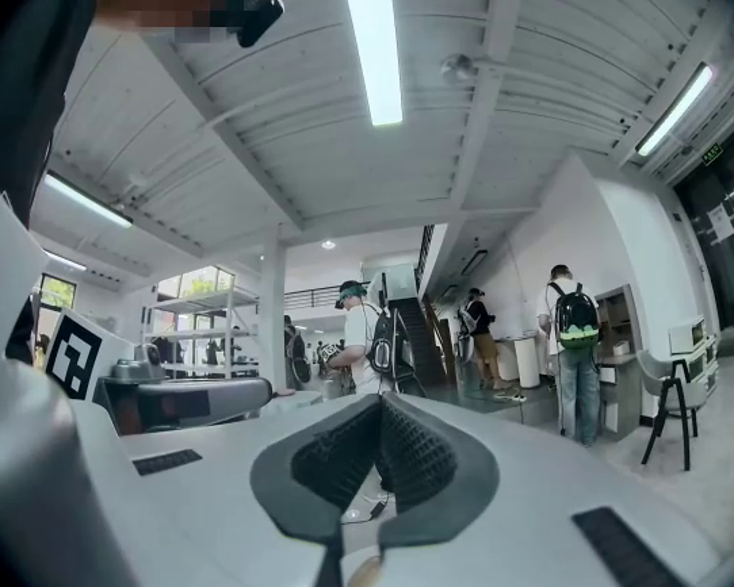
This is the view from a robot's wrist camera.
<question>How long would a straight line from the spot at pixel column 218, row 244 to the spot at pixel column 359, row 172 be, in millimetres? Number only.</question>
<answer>2625</answer>
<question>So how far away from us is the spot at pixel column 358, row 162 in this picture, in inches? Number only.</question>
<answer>74.9</answer>
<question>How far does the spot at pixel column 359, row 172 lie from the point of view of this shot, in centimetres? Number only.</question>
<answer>203.0</answer>
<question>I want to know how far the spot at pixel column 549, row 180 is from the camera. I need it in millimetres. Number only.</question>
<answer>1893</answer>
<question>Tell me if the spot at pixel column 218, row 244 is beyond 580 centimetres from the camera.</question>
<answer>No</answer>
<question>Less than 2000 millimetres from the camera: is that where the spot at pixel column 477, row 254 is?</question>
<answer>No</answer>
